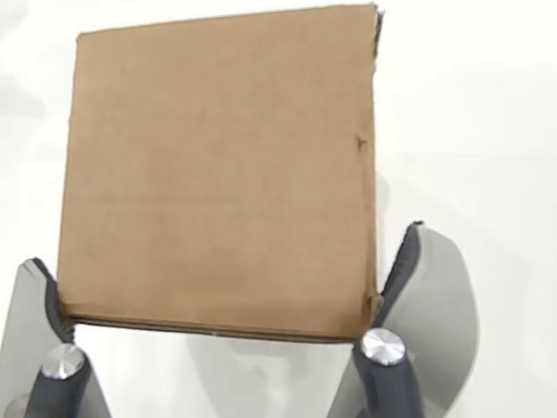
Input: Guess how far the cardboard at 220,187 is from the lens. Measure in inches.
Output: Maybe 4.1 in.
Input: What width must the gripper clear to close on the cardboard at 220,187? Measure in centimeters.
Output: Around 7.8 cm, I'd say.
